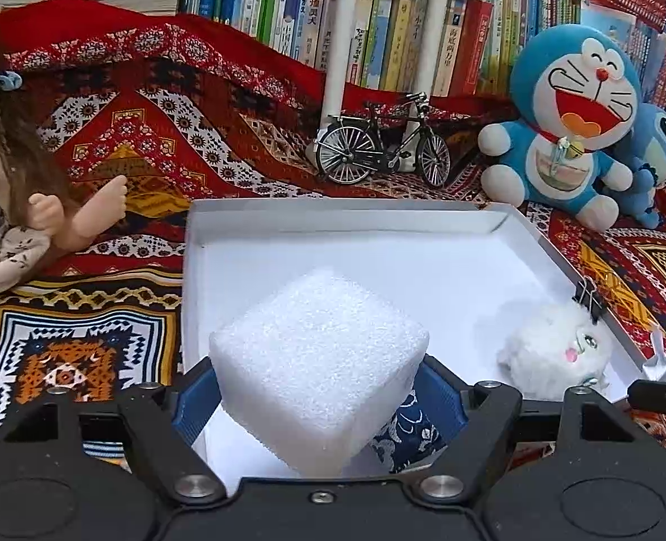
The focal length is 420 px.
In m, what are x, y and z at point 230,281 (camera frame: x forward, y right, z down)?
(0.287, -0.072, 0.007)

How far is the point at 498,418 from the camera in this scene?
0.273 feet

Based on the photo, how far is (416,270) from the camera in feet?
1.074

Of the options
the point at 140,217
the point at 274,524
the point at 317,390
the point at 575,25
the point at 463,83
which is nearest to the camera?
the point at 274,524

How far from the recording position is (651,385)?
0.189 metres

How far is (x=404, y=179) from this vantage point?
47.3 cm

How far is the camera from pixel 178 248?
1.015 ft

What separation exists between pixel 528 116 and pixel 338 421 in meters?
0.454

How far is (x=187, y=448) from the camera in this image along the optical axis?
7.0cm

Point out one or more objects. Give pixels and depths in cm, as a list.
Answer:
- shallow white box (341, 207): 34.2 cm
- plush (555, 348): 22.7 cm
- model bicycle (381, 145): 44.0 cm
- white foam cube (319, 359): 12.2 cm

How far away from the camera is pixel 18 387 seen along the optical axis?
18.2cm

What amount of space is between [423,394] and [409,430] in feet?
0.162

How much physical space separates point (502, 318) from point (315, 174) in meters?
0.254

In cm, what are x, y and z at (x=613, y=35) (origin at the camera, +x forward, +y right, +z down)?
(49.4, 46.7, -38.5)

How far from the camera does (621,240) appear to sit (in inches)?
18.38

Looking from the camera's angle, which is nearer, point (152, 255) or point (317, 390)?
point (317, 390)

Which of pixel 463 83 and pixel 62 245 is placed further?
pixel 463 83

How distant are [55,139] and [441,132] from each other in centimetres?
43.2
